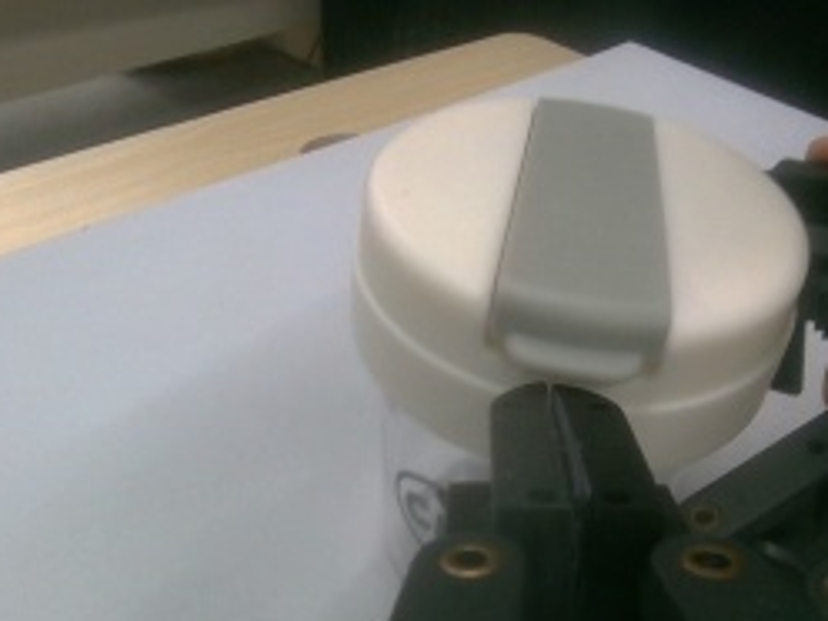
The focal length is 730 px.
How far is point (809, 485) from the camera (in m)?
0.113
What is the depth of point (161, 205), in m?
0.313
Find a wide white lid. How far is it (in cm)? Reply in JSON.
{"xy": [499, 188], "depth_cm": 10.8}
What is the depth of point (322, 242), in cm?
30.6
